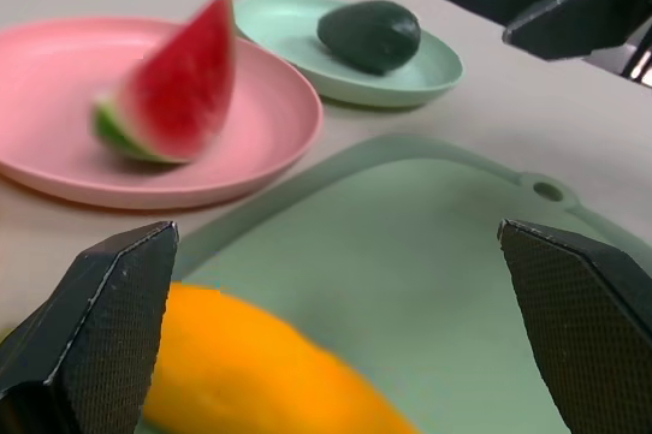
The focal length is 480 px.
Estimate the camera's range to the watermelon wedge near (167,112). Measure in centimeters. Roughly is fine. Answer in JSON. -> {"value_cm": 23}
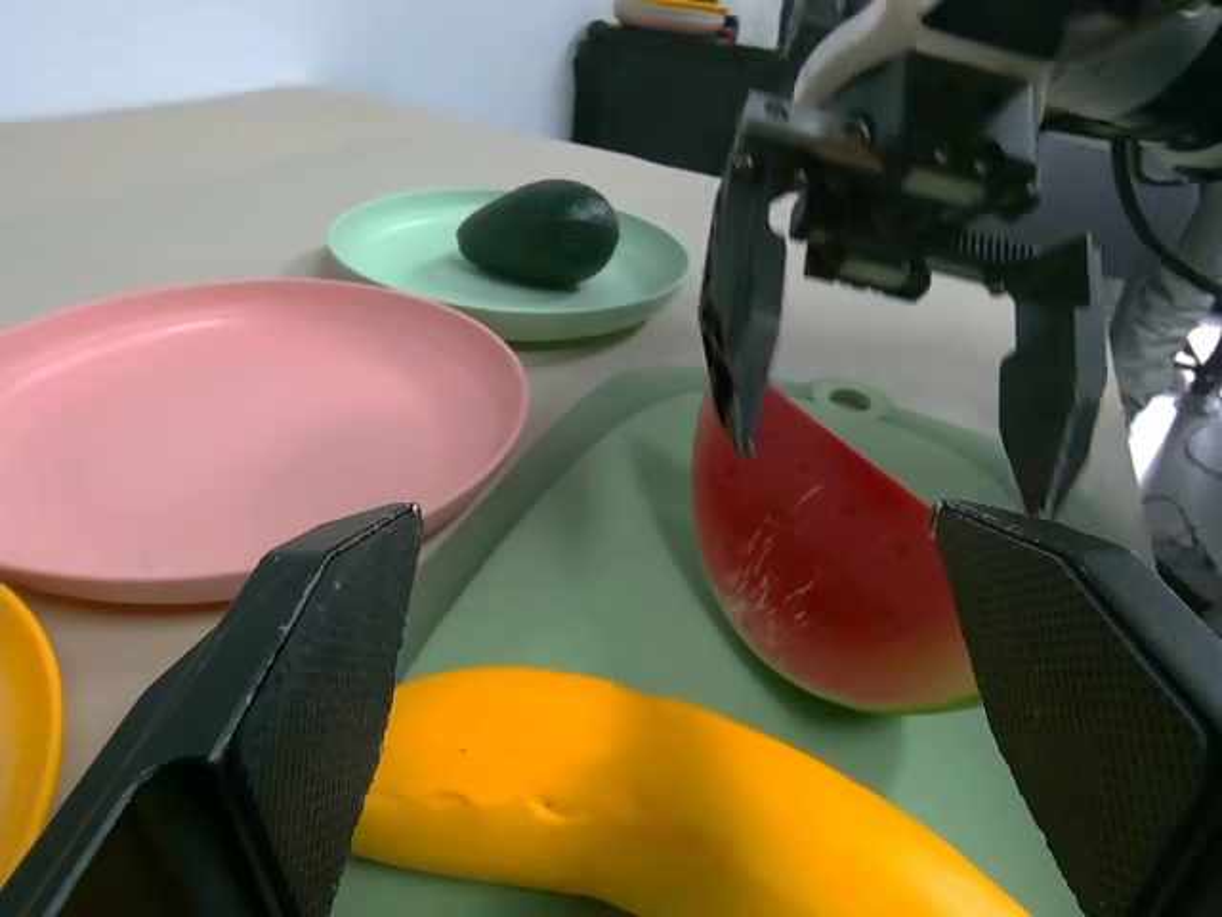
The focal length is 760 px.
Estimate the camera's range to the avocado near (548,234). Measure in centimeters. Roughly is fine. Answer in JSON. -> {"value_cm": 40}
